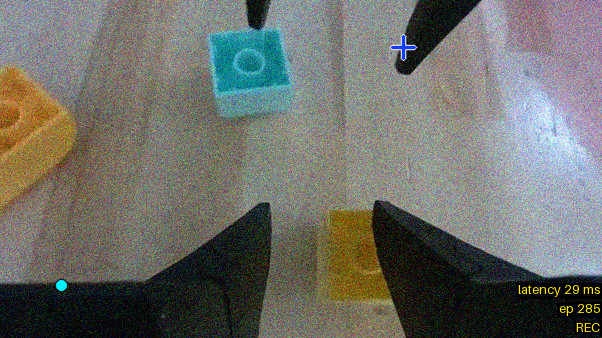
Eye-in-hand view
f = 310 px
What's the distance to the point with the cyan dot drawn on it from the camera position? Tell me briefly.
Approximately 3.6 cm.

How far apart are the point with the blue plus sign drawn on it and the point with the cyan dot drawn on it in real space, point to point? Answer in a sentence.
My estimate is 11.6 cm.

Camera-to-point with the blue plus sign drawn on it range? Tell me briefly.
Approximately 11.1 cm.

